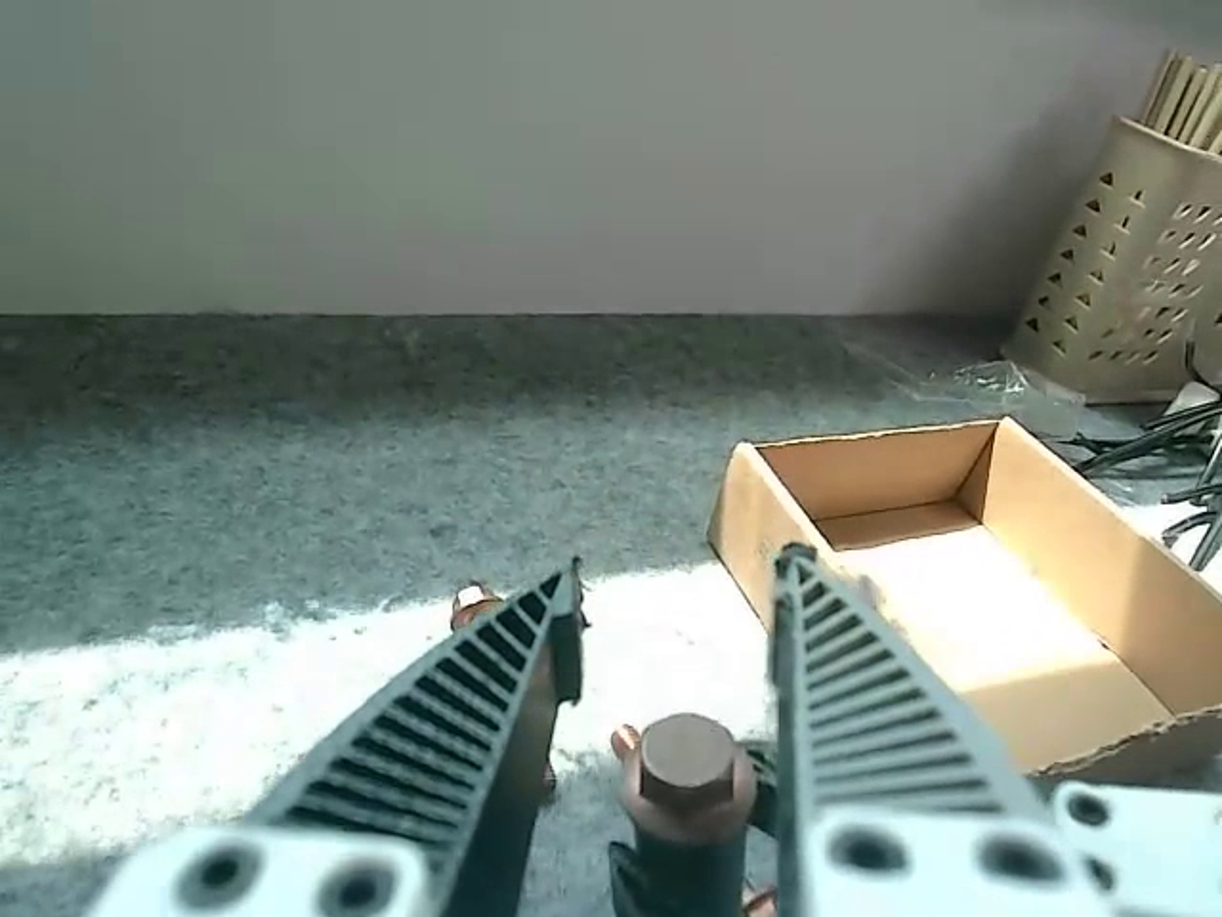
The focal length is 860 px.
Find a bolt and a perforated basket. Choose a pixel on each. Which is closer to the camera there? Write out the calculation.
Bolt: at (690, 749), depth ≈ 12.8 cm
Perforated basket: at (1131, 277), depth ≈ 47.6 cm
Comparison: 12.8 < 47.6
Closer to the camera: bolt
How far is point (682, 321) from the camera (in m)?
0.529
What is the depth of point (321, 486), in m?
0.346
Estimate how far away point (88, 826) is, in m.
0.224
